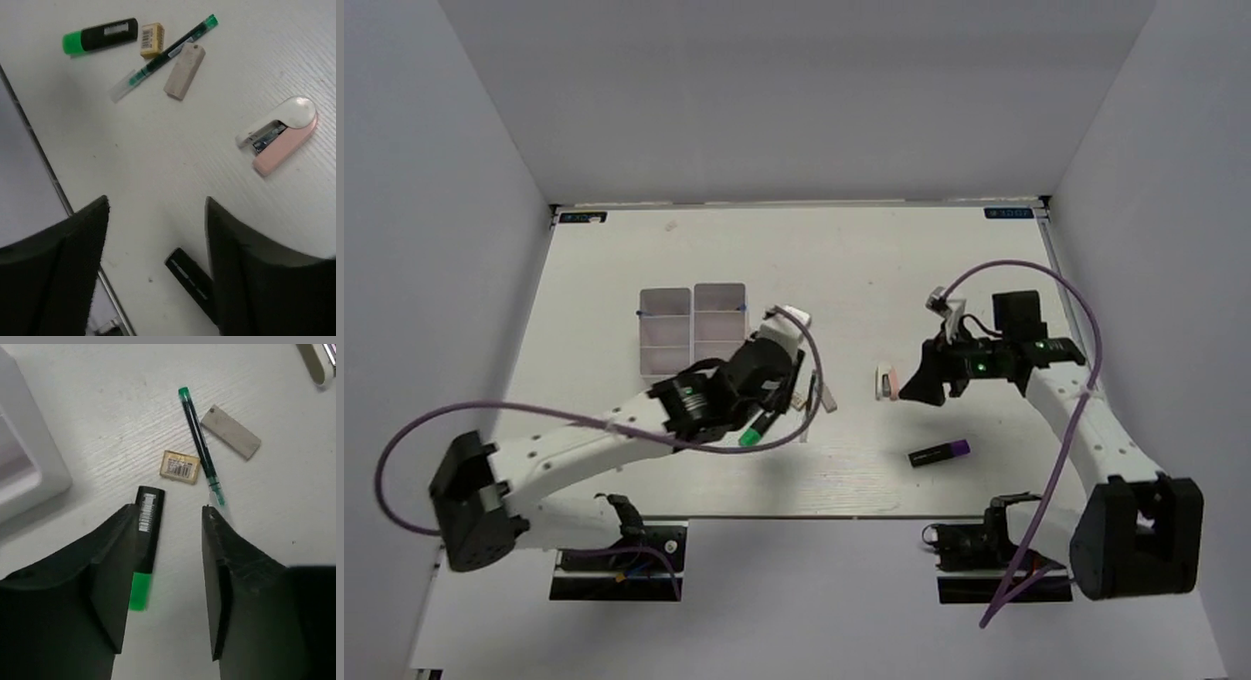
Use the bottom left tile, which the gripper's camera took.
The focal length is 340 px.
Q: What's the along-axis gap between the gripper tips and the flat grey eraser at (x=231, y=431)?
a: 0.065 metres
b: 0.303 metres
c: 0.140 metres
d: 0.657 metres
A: c
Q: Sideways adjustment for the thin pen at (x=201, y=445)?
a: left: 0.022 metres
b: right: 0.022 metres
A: b
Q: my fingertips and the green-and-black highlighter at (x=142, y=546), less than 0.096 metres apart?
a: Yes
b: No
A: b
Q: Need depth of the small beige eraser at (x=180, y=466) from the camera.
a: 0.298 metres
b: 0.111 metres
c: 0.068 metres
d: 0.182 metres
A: a
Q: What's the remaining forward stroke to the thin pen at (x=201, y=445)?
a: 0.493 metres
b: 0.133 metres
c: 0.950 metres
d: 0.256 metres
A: b
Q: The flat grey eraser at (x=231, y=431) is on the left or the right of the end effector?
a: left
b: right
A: b
